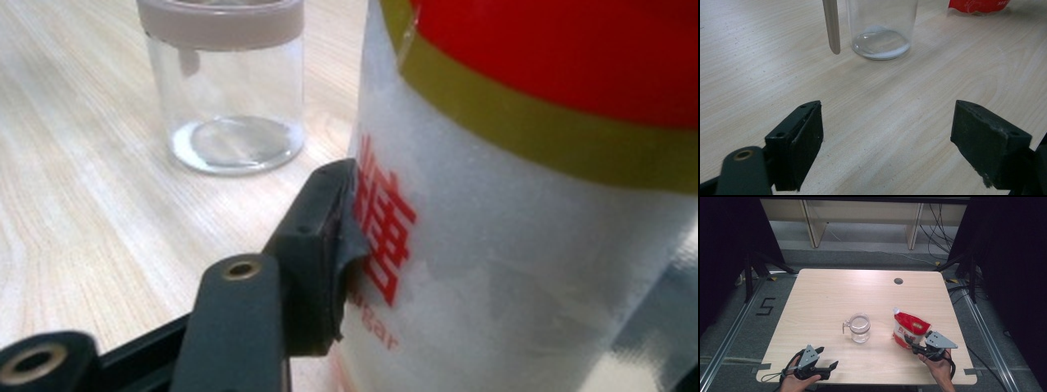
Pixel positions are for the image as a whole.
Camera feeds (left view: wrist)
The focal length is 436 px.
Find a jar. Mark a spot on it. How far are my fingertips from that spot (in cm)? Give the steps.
Where the fingertips would meet: pixel (447, 187), depth ≈ 11.2 cm
Jar: pixel (220, 62), depth ≈ 20.8 cm
Forward = object depth - fingertip depth = 20.8 - 11.2 = 9.6 cm
Right of the fingertips ≈ -10.1 cm
Down from the fingertips ≈ -5.4 cm
Straight-line distance = √(forward² + right² + down²) = √(9.6² + (-10.1)² + (-5.4)²) = 14.9 cm
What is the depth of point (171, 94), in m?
0.218
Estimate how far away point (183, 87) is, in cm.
21.1
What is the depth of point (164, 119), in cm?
23.4
